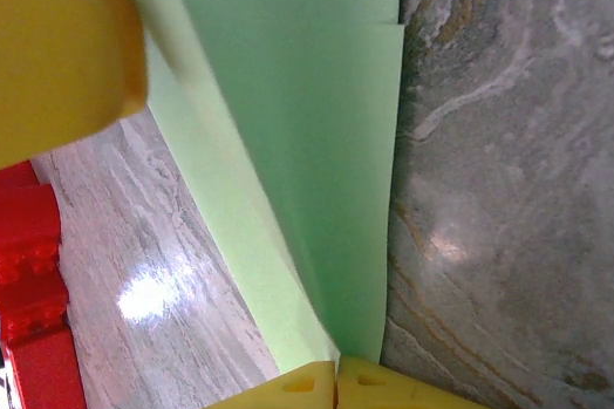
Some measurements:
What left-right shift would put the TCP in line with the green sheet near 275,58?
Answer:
1.1 cm left
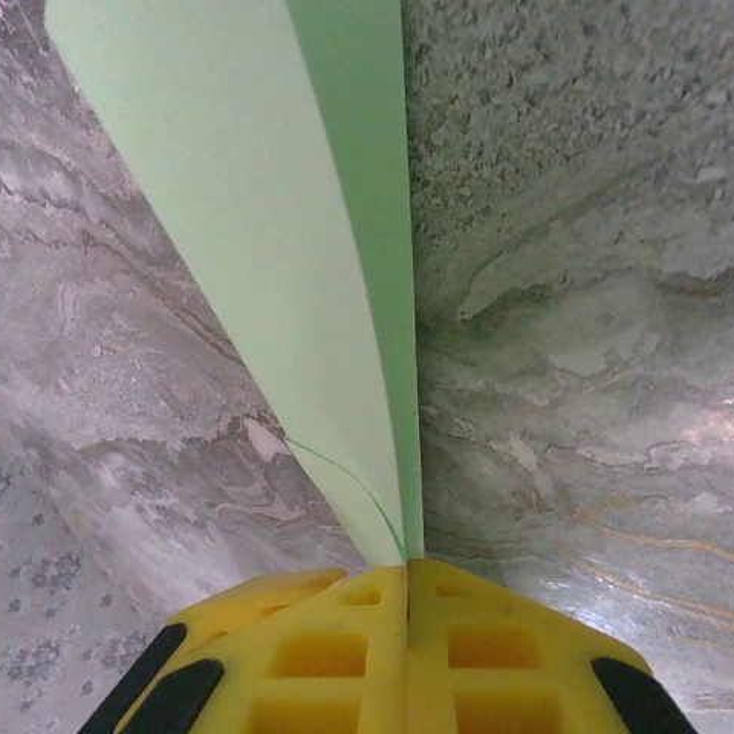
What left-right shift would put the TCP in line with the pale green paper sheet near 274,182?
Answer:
2.4 cm left
